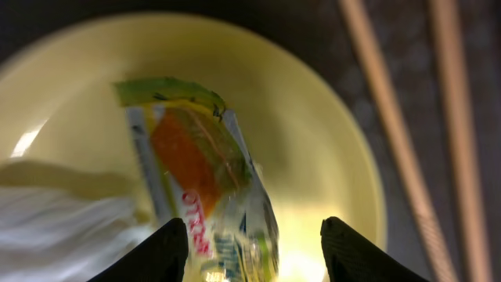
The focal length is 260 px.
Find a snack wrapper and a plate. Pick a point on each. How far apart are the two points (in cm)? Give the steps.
Snack wrapper: at (204, 185), depth ≈ 10.5 cm
Plate: at (66, 150), depth ≈ 11.3 cm
Offset in the image plane ≈ 6.5 cm
Depth offset = 11.3 − 10.5 = 0.8 cm
Total distance = √(offset in the image plane² + depth offset²) = √(6.5² + 0.8²) = 6.5 cm
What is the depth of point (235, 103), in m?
0.11
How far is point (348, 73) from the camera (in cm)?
11.5
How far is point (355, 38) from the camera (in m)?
0.11
